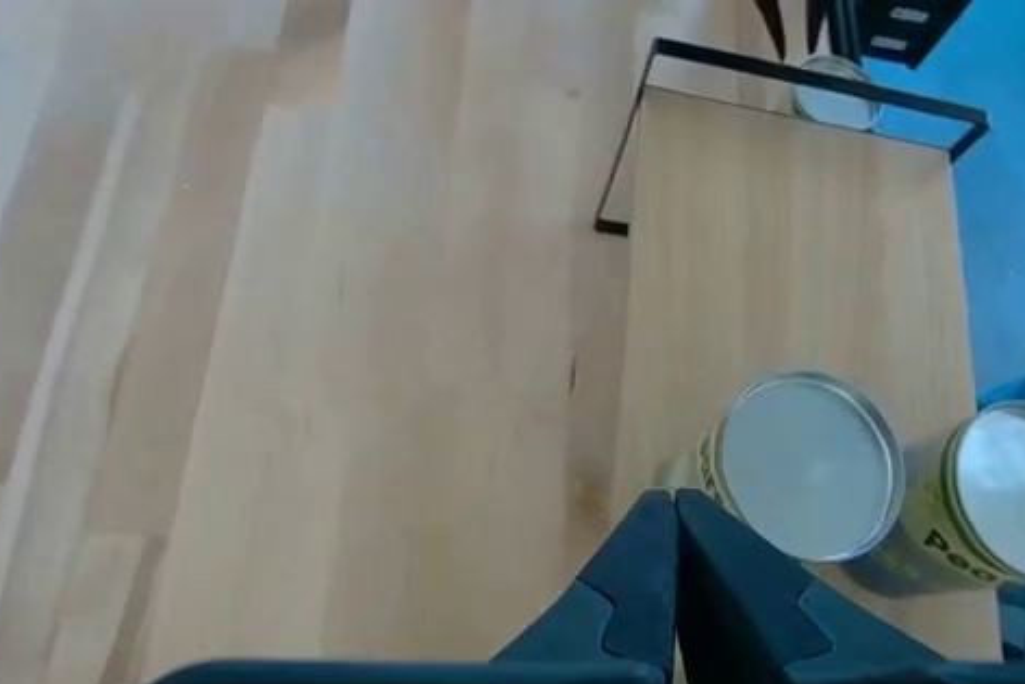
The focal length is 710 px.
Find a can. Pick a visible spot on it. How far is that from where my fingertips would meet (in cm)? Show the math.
Where the fingertips would meet: at (664, 521), depth ≈ 11.0 cm
Can: at (1010, 507), depth ≈ 25.5 cm
Forward = object depth − fingertip depth = 25.5 − 11.0 = 14.5 cm
Right of the fingertips ≈ 14.1 cm
Down from the fingertips ≈ 2.1 cm
Distance = √(forward² + right² + down²) = √(14.5² + 14.1² + 2.1²) = 20.3 cm
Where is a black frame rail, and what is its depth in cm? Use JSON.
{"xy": [676, 51], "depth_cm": 37.7}
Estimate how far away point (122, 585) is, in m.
0.401
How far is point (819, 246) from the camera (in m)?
0.397
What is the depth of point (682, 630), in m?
0.091
